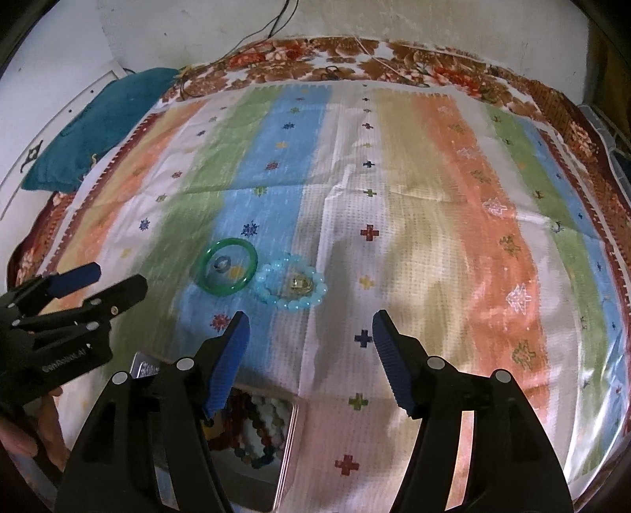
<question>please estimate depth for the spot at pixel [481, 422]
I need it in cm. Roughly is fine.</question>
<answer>It's roughly 5 centimeters from the lens.</answer>
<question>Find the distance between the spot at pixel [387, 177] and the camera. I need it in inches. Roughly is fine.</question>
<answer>Approximately 12 inches.</answer>
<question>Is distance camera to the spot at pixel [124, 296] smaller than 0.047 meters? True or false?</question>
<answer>false</answer>
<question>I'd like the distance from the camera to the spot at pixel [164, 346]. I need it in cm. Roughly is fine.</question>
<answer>Estimated at 21 centimeters.</answer>
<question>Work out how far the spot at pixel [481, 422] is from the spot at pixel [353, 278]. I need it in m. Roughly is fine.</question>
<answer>0.19 meters or so.</answer>
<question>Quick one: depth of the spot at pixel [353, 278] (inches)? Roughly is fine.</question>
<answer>The spot at pixel [353, 278] sits about 9 inches away.</answer>
